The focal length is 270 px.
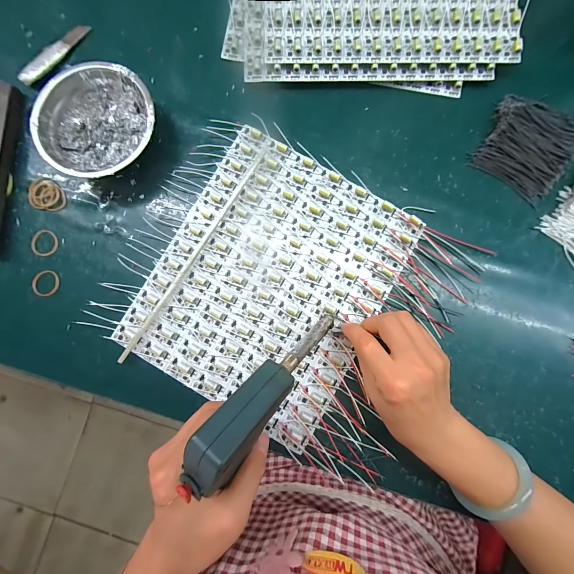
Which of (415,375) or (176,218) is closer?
(415,375)

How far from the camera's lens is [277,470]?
0.341m

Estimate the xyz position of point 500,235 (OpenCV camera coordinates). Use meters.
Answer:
(0.241, -0.058, 0.310)

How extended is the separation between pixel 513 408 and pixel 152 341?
39.8 cm

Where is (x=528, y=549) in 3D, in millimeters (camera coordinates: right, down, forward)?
(200, 217, 227)

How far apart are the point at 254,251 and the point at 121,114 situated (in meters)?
0.222

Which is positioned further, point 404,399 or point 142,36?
point 142,36

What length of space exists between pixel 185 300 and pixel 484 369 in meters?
0.338

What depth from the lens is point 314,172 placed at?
31.9 cm

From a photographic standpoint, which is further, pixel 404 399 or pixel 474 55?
pixel 474 55

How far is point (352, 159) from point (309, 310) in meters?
0.184

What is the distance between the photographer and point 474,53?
1.006 feet

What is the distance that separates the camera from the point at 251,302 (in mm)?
306

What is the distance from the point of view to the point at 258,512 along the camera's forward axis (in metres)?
0.267

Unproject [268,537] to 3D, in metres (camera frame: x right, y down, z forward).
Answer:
(-0.015, 0.211, 0.231)

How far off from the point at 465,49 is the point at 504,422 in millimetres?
410

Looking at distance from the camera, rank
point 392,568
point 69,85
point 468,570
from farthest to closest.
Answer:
point 468,570, point 69,85, point 392,568

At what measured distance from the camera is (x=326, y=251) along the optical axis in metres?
0.311

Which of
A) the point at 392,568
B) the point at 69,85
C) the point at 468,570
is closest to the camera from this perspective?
the point at 392,568

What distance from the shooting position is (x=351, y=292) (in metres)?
0.307

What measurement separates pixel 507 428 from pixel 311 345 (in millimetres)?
241

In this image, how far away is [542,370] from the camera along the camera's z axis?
29.7 centimetres

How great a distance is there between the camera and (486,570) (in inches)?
19.14
